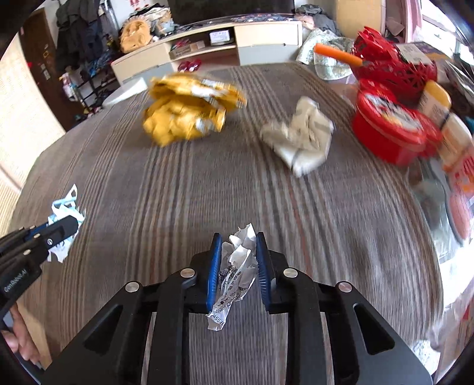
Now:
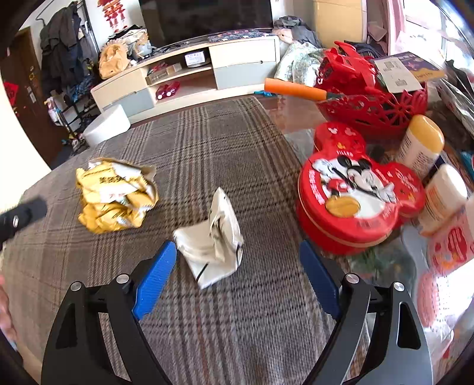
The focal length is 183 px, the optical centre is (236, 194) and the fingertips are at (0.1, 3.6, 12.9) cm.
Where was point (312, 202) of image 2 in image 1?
[372, 114]
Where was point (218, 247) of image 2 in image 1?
[313, 137]
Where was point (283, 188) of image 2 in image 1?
[341, 117]
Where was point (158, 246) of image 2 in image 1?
[239, 149]
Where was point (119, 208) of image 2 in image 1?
[199, 111]
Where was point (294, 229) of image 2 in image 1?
[357, 143]
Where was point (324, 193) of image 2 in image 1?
[377, 111]
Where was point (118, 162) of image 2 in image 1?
[200, 76]
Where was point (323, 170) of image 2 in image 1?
[373, 99]
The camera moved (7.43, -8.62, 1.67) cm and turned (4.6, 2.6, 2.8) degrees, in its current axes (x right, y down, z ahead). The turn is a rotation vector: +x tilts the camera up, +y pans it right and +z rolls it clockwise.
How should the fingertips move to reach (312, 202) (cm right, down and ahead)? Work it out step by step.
Match in image 1: (372, 114)
Lens distortion: too large to triangulate
Depth ≈ 13.5 cm
Right of the camera ≈ 6.0 cm
Down from the camera ≈ 0.6 cm
From the fingertips = (right, down, depth) - fingertips = (6.0, 0.6, 13.5) - (0.1, 3.6, 12.9) = (5.9, -3.0, 0.6) cm
Between the fingers? no
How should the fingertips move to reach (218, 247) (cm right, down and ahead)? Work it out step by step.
Match in image 1: (313, 137)
Lens distortion: too large to triangulate
Depth ≈ 14.2 cm
Right of the camera ≈ -1.4 cm
Down from the camera ≈ 4.3 cm
From the fingertips = (right, down, depth) - fingertips = (-1.4, 4.3, 14.2) - (0.1, 3.6, 12.9) = (-1.5, 0.7, 1.3) cm
Between the fingers? maybe
